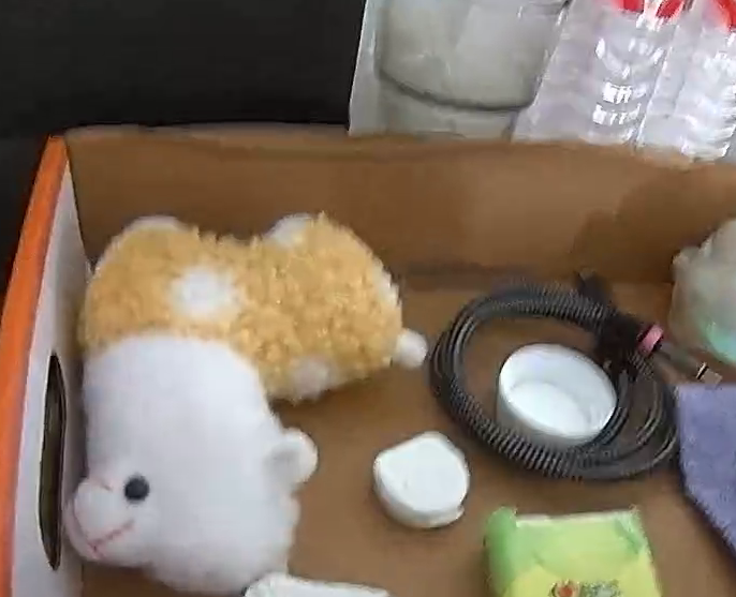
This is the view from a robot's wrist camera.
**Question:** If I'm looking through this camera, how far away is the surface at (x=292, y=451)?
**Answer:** 21 centimeters

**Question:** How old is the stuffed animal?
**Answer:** Can't tell from the photo.

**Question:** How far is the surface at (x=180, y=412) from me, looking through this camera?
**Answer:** 20 centimeters

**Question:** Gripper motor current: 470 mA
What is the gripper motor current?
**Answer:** The gripper motor current is 470 mA.

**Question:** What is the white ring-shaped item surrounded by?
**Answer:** Cable

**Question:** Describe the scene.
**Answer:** An open cardboard box with an orange edge holds a yellow and white stuffed animal, a coiled black cable, small white round objects, a green packet and a purplish cloth. Behind the box are clear plastic bottles with red caps. The background at the upper left is dark.

